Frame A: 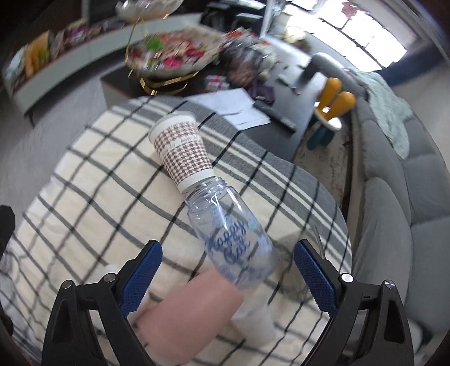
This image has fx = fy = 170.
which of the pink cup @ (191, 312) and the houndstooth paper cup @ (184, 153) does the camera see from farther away the houndstooth paper cup
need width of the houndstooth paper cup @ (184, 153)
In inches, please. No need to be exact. 2 in
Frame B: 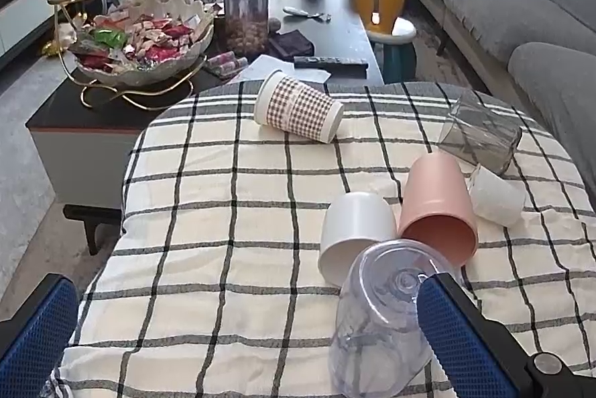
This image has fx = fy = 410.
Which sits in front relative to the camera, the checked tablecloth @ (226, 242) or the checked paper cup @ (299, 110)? the checked tablecloth
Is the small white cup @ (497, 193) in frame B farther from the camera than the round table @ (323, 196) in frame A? yep
